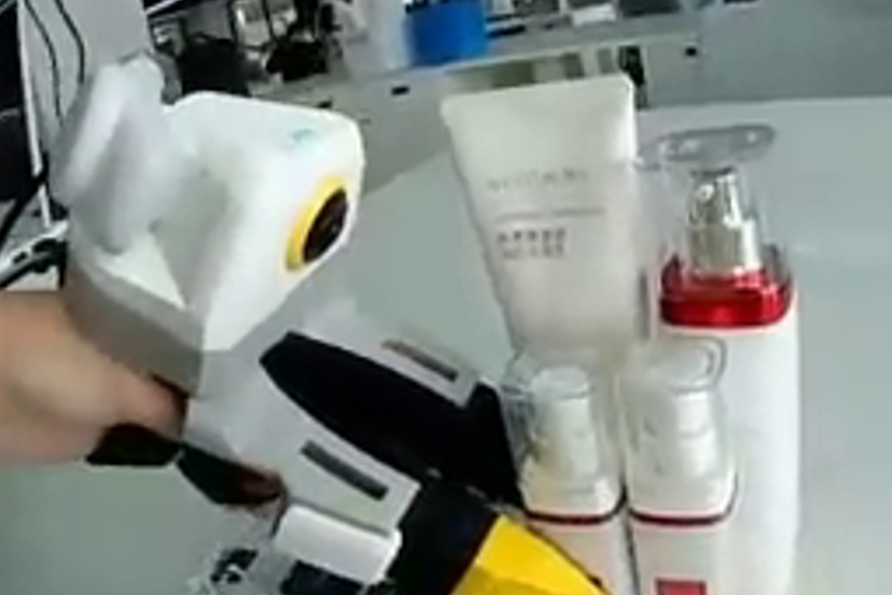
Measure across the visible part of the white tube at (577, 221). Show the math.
Physical size: about 5.0 cm
Edge pixels: (479, 234), (639, 213)
Size in pixels = sqrt((639 - 479)^2 + (234 - 213)^2) = 161 px
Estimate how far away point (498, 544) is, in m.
0.194
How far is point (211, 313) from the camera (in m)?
0.163
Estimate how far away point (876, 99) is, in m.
0.928
